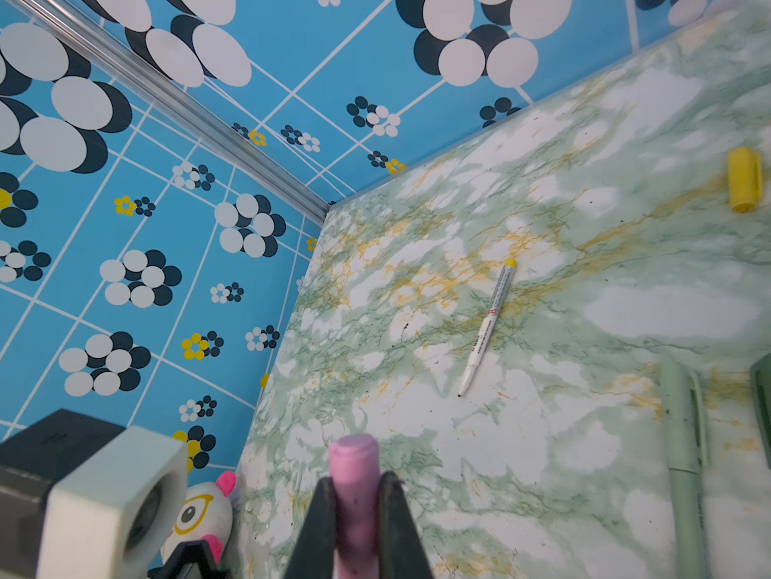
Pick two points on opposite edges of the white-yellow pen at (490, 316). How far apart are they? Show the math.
Real size ≈ 12.9 cm
Edges: (460, 396), (513, 258)
Apparent size = sqrt((513 - 460)^2 + (396 - 258)^2) = 148 px
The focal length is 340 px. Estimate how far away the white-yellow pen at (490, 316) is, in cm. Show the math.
Distance = focal length * real size / apparent size = 340 * 12.9 / 148 = 29.6 cm
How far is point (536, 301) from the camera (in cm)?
29.7
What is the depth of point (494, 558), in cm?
24.3
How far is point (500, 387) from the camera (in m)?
0.29
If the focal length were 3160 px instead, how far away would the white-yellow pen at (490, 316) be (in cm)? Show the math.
Distance = focal length * real size / apparent size = 3160 * 12.9 / 148 = 275.4 cm
